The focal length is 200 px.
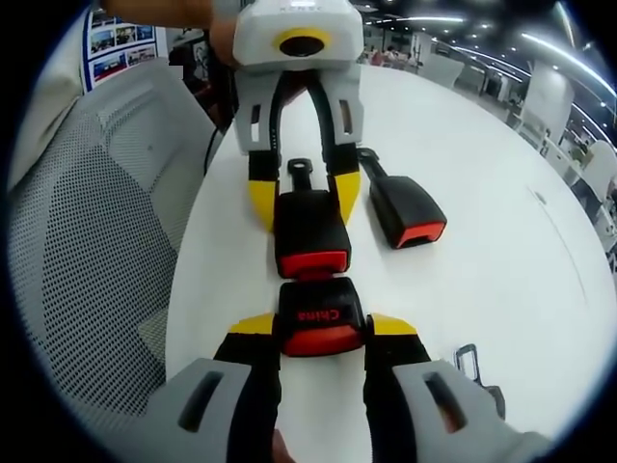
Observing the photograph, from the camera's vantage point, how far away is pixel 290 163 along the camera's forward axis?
23.7 cm

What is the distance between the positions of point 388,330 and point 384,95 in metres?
0.586

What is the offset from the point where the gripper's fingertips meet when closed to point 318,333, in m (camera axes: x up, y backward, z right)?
(0.005, 0.022, -0.002)

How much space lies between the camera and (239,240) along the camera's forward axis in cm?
17.4

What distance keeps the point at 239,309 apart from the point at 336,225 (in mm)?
95

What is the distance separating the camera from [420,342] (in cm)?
7.2

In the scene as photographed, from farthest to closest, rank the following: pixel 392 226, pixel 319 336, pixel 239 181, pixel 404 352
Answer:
1. pixel 239 181
2. pixel 392 226
3. pixel 319 336
4. pixel 404 352

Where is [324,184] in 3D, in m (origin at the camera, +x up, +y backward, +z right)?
(0.050, -0.220, 0.011)

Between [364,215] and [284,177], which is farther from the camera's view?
[284,177]

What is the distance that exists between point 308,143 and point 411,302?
0.246 metres

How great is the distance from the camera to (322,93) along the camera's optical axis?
0.127 meters

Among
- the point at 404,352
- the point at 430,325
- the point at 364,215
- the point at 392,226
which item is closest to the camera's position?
the point at 404,352

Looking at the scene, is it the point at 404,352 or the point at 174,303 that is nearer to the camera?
the point at 404,352

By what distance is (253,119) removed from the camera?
0.126 m

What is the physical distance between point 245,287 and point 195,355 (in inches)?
2.68

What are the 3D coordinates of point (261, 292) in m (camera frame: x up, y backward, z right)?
(-0.046, -0.144, -0.039)

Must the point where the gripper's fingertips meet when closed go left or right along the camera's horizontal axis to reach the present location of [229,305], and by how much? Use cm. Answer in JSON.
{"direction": "left", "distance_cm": 6.7}

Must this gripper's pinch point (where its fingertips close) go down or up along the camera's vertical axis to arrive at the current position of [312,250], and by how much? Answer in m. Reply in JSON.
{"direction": "up", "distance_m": 0.049}

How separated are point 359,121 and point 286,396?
20.0 centimetres

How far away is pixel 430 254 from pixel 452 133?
341 mm

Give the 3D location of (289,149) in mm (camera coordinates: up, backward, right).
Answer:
(112, -268, -35)

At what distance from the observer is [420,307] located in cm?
13.6

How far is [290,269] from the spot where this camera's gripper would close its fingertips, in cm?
4.2

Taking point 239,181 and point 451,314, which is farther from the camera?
point 239,181

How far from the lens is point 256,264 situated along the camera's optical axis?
0.522 ft

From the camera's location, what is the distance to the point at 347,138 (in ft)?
0.473

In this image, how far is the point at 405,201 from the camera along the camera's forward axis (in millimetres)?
162
